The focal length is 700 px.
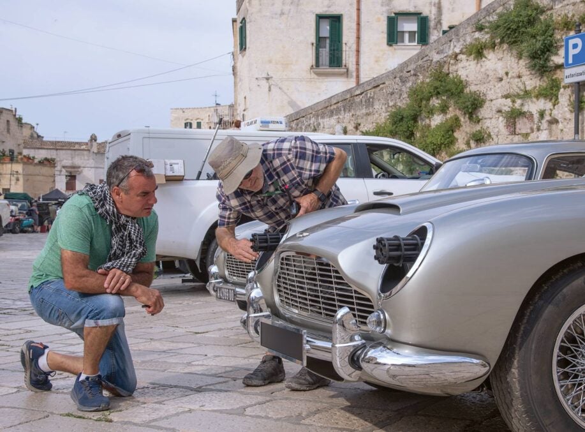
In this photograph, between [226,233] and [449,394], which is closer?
[449,394]

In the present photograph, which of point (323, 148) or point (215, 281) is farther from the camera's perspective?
point (215, 281)

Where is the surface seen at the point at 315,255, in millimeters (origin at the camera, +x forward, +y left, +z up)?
(3273, -107, -184)

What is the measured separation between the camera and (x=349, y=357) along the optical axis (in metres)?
2.88

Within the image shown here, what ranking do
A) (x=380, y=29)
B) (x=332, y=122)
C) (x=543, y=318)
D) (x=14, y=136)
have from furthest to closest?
1. (x=14, y=136)
2. (x=380, y=29)
3. (x=332, y=122)
4. (x=543, y=318)

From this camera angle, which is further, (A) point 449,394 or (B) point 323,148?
(B) point 323,148

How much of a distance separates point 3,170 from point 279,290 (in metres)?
52.1

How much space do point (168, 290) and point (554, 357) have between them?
7396 mm

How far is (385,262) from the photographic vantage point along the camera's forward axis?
2734mm

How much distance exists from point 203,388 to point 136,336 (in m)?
2.08

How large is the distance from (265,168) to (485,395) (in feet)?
6.16

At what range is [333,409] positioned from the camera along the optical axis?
3713mm

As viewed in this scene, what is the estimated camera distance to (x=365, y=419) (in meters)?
3.53

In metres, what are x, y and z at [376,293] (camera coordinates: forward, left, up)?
(2.86, -0.34, -0.32)

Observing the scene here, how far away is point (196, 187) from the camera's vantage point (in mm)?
8602

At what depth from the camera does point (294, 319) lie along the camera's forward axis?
349cm

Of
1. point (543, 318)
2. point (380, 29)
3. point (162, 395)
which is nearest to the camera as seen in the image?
point (543, 318)

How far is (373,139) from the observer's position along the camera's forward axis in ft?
29.0

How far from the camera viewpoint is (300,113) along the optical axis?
22797mm

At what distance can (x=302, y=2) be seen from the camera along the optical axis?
86.4 feet

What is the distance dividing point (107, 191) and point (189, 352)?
1.87 meters

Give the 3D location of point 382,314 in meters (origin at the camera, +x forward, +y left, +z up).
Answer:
(2.79, -0.36, -0.39)

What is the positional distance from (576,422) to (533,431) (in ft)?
0.69
